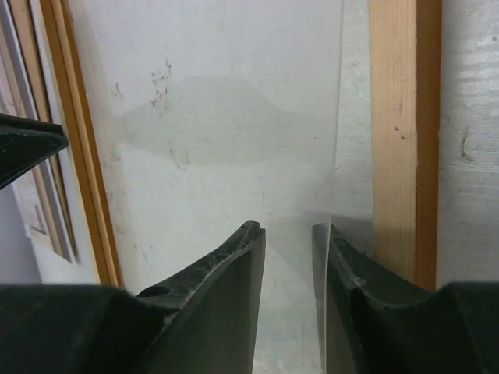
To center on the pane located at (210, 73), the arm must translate left.
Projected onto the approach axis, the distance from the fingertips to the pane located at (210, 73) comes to 8.4 cm.
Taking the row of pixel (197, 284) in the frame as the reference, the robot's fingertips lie above it.
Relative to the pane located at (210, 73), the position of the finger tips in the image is lower.
